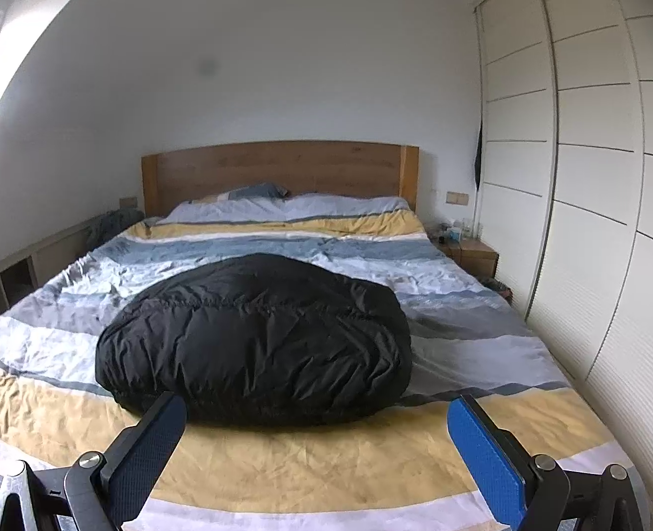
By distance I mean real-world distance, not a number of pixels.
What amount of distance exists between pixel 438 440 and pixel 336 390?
17.4cm

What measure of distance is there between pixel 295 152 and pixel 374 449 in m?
1.813

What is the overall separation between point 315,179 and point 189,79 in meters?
1.176

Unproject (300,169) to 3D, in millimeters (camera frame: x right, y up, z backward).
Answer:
(-164, 614, -1896)

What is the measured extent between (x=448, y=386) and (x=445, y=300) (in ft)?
1.255

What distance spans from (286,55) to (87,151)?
1.585 meters

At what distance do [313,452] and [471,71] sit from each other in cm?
242.4

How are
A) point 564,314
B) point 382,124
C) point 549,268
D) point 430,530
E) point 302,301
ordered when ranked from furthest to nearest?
point 382,124 → point 549,268 → point 564,314 → point 302,301 → point 430,530

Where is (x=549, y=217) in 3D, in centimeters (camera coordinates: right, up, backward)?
(115.1, 28.8, -128.0)

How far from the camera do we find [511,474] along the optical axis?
5.6 cm

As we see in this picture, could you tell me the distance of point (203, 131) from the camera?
1831 mm

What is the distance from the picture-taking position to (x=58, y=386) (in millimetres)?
400

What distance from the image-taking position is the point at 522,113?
1.379 metres

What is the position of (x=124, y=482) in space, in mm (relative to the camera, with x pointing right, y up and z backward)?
(-55, -56, -53)

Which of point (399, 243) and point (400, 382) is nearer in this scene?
point (400, 382)

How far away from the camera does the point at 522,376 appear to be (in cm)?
50.9

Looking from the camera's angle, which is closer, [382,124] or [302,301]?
[302,301]

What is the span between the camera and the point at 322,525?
0.823 ft

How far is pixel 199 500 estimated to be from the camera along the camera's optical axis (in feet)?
0.873

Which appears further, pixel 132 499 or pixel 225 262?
pixel 225 262

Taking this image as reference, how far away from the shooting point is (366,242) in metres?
1.416

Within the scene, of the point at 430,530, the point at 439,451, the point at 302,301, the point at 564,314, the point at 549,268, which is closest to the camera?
the point at 430,530

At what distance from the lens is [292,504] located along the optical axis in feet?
0.907
